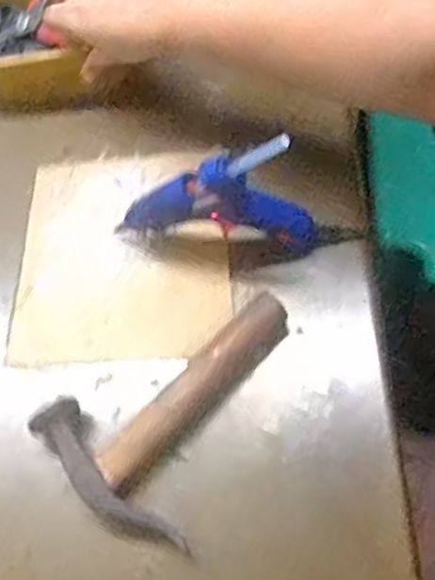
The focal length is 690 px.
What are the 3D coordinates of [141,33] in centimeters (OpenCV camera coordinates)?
(-5.4, -18.3, 47.2)

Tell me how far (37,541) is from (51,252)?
7.89 inches

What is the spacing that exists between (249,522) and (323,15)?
0.304 meters

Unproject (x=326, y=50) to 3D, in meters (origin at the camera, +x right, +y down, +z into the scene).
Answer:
(0.065, -0.144, 0.397)

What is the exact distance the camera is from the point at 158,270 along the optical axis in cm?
51.1

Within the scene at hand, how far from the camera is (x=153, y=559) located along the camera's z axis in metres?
0.431

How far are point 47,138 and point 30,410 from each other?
9.45 inches

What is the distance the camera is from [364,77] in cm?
39.3

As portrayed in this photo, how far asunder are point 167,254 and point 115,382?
0.330 ft

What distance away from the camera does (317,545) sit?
427 millimetres

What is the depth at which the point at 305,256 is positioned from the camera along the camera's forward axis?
0.501 metres

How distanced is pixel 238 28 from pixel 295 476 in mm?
283

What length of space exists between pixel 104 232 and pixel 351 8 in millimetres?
252

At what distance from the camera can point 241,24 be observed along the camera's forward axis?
42.8 centimetres

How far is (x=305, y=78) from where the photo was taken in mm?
416

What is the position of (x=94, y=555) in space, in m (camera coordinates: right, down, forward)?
(-0.072, 0.154, 0.437)

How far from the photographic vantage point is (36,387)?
478 millimetres

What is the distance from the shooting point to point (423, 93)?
1.252ft
